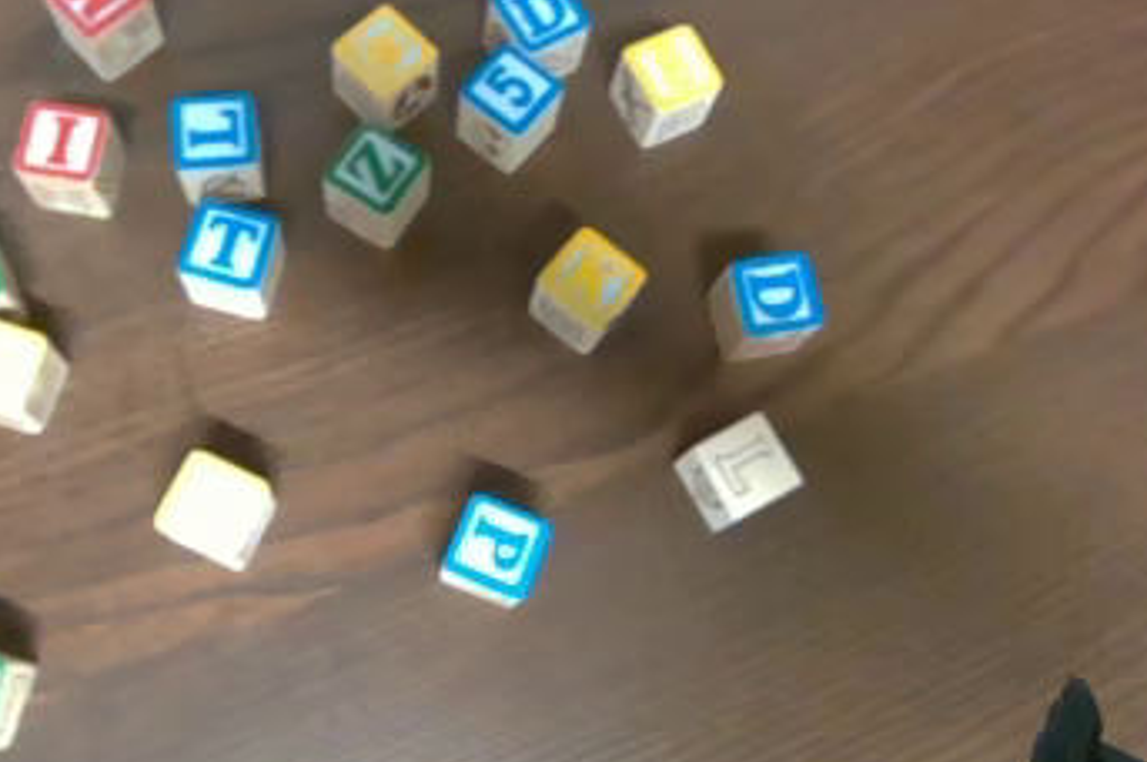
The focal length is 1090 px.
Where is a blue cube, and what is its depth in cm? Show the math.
Location: (499, 539)
Edge pixels: (479, 597), (514, 510)
Size in the image = sqrt((514 - 479)**2 + (597 - 510)**2) = 94 px
True size ~ 3.2 cm
Distance = focal length * true size / size in the image = 1090 * 3.2 / 94 = 37.1 cm
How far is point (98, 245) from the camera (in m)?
0.42
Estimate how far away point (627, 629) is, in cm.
40.4
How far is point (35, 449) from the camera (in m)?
0.40
